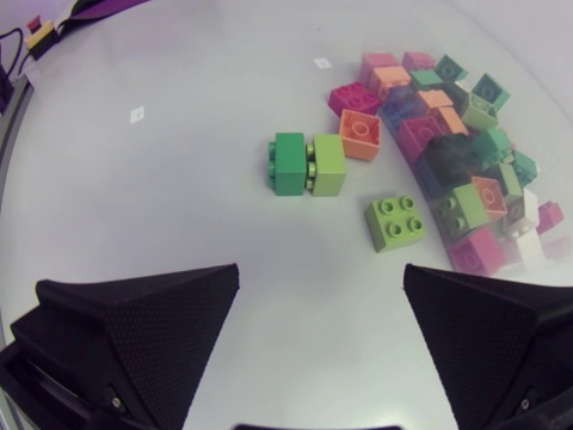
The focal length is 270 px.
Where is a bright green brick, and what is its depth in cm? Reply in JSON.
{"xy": [395, 225], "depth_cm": 17.0}
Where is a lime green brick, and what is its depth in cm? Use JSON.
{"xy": [326, 174], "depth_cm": 17.0}
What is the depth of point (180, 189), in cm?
18.0
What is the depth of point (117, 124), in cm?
19.7
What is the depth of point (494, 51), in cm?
10.7
